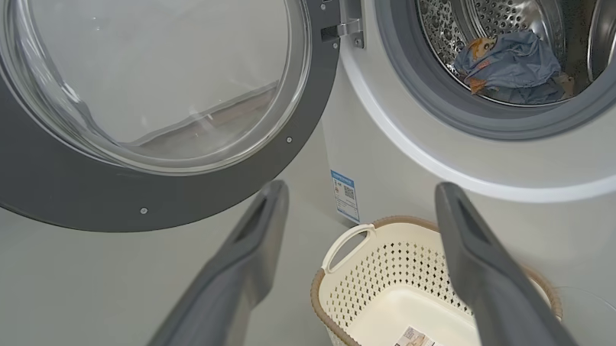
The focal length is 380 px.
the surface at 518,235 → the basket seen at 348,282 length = 24.8 cm
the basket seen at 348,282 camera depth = 56.2 cm
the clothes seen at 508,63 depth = 47.9 cm
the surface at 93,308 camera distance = 67.4 cm
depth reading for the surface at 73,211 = 38.1 cm
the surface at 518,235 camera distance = 45.6 cm
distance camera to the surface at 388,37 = 47.6 cm
